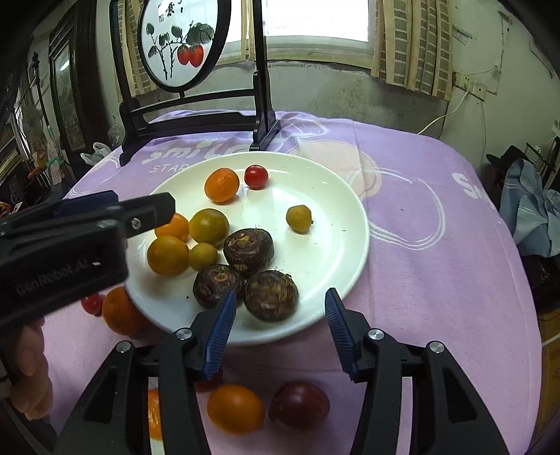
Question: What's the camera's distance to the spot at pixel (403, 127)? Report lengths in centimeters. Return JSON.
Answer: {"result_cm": 78.3}

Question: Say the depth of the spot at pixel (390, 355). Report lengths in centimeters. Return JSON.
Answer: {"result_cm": 6.3}

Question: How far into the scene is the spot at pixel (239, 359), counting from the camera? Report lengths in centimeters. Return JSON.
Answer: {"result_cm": 14.7}

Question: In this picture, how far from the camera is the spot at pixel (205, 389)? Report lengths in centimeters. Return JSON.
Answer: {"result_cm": 12.9}

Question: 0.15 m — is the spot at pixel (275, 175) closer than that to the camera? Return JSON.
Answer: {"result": false}

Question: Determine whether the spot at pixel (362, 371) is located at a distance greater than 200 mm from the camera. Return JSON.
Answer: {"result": false}

